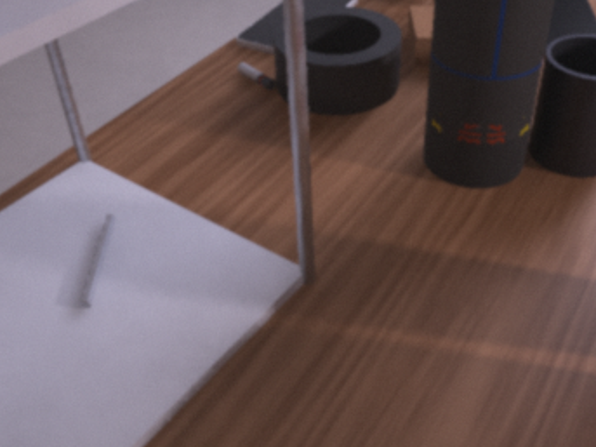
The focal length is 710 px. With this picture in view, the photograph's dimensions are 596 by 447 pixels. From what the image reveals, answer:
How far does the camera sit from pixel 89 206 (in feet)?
1.666

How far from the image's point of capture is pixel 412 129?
1.888 ft

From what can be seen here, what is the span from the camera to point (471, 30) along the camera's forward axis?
438 millimetres

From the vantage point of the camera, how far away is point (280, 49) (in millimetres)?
588

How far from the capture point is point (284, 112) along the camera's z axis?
1.980 feet

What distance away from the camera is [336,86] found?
22.70 inches

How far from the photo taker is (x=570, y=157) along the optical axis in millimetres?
510

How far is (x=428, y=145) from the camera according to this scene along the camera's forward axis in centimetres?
52.4

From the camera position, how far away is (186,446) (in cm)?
37.3

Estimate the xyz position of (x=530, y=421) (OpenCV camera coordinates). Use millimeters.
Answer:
(120, 102, 373)
